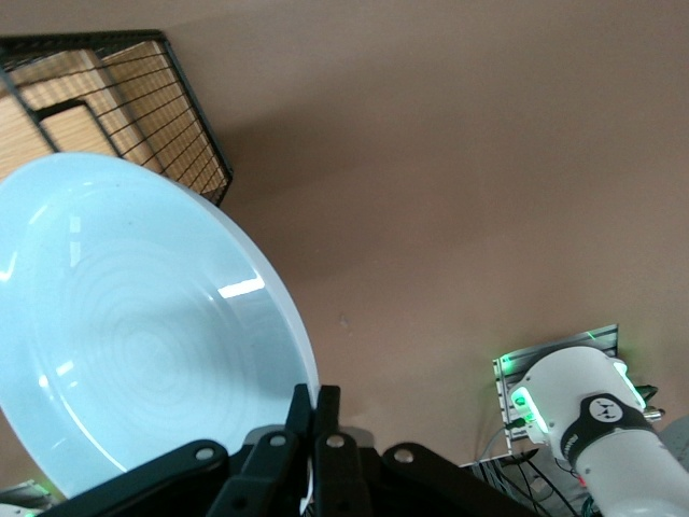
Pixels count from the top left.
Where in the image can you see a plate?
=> column 129, row 323
